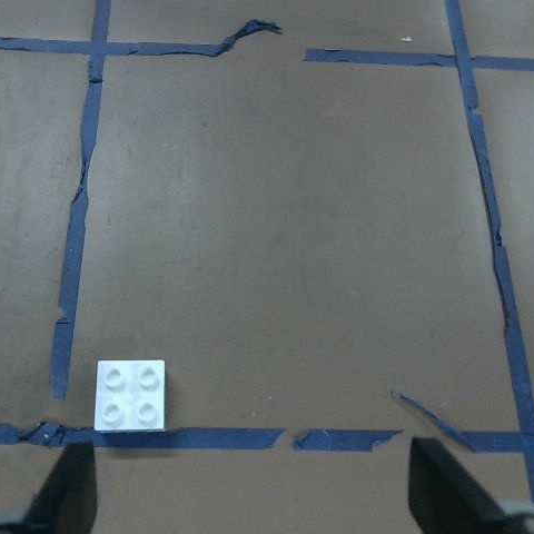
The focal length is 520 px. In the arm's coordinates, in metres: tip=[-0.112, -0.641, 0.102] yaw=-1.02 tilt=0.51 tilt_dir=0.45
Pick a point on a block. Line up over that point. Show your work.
Block: at (128, 384)
Spot straight below the gripper: (227, 464)
Offset right in the picture ≈ -0.047 m
Offset up in the picture ≈ 0.035 m
Picture right, in the arm's axes = (cos(yaw), sin(yaw)) = (cos(-1.02), sin(-1.02)) = (0.523, -0.852)
Picture up, in the arm's axes = (-sin(yaw), cos(yaw)) = (0.852, 0.523)
Move = offset right · picture right + offset up · picture up = -0.047 · (0.523, -0.852) + 0.035 · (0.852, 0.523) = (0.005, 0.058) m
Target = tip + move = (-0.112, -0.641) + (0.005, 0.058) = (-0.107, -0.583) m
Length of the move = √(0.005² + 0.058²) = 0.058 m
Lined up before moving (within 0.02 m)? 0.058 ≥ 0.02, so no
